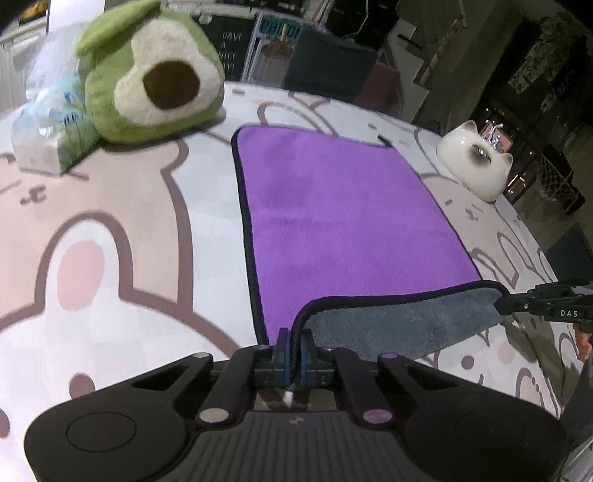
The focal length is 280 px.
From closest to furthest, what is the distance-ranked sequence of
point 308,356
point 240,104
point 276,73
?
point 308,356 < point 240,104 < point 276,73

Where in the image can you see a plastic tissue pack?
(47, 126)

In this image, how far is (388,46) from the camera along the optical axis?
4.792ft

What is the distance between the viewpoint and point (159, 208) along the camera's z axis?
0.705ft

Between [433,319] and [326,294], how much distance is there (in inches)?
3.87

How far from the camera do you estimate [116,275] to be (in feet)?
0.559

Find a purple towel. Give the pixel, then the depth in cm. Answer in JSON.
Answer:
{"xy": [341, 215], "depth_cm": 27.2}

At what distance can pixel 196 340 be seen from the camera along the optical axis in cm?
16.7

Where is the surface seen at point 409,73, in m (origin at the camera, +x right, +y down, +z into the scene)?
(0.942, -1.622, 1.709)

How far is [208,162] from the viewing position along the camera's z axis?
268 mm

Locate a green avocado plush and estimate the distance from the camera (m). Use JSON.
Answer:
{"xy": [151, 74], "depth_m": 0.200}

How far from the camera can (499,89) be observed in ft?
5.858

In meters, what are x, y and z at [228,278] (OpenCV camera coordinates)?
(-0.049, 0.005, 0.200)

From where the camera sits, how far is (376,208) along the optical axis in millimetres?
302

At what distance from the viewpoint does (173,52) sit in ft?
0.671

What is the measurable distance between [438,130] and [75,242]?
3.325m

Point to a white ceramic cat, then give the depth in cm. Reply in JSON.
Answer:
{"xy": [476, 167], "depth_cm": 43.6}

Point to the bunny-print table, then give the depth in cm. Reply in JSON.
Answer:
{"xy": [111, 208], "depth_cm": 19.9}

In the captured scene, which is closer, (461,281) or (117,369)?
(117,369)

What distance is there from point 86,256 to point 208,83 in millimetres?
229

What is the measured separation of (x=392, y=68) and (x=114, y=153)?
7.391 feet
